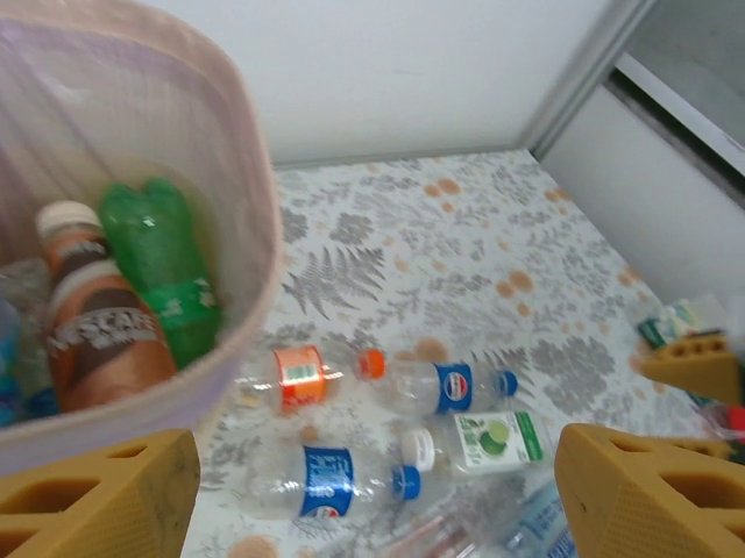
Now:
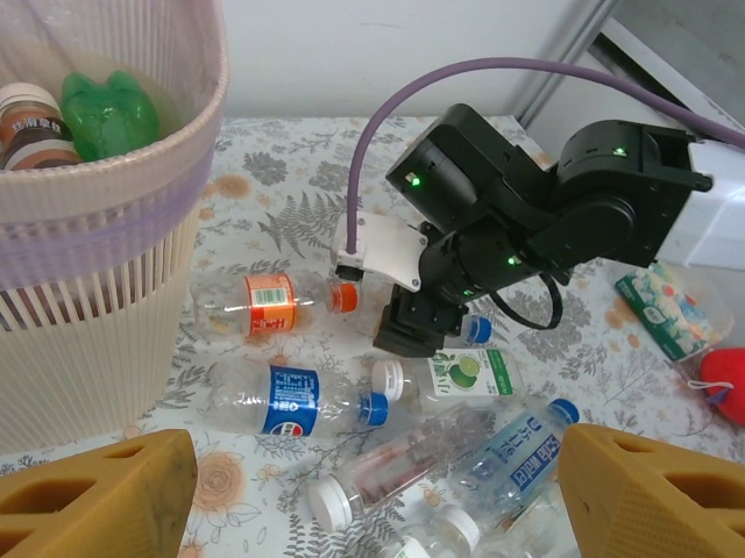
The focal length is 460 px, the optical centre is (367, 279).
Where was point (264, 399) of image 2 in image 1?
[300, 483]
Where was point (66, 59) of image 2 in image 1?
[102, 163]
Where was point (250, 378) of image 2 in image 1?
[286, 462]
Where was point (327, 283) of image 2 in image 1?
[354, 349]
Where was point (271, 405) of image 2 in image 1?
[307, 490]
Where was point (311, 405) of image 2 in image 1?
[346, 488]
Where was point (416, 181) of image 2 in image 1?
moved
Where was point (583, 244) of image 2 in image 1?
moved
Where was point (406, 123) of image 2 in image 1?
[423, 166]
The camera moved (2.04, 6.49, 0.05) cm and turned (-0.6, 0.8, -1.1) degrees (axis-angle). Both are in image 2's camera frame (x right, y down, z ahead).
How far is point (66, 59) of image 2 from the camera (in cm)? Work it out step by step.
Match in image 1: (102, 163)
Lens distortion: small
Without the rotation = (102, 163) rotated by (0.6, -0.8, 1.1) degrees = (95, 152)
Disparity in y = 152 - 59 = 93 px
Pixels from centre = 152 - 279 = -127 px
Depth = (focal length * move down - pixels from centre * move ahead) / disparity = (460 * 6.49 - (-127) * 0.05) / 93 = (2985.4 - (-6.35)) / 93 = 2991.75 / 93 = 32.2 cm
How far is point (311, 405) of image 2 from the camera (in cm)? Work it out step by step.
Match in image 1: (346, 488)
Lens distortion: small
Without the rotation = (346, 488) rotated by (0.6, -0.8, 1.1) degrees = (336, 482)
Disparity in y = 482 - 405 = 77 px
Pixels from centre = 482 - 279 = 203 px
Depth = (focal length * move down - pixels from centre * move ahead) / disparity = (460 * 6.49 - 203 * 0.05) / 77 = (2985.4 - 10.15) / 77 = 2975.25 / 77 = 38.6 cm
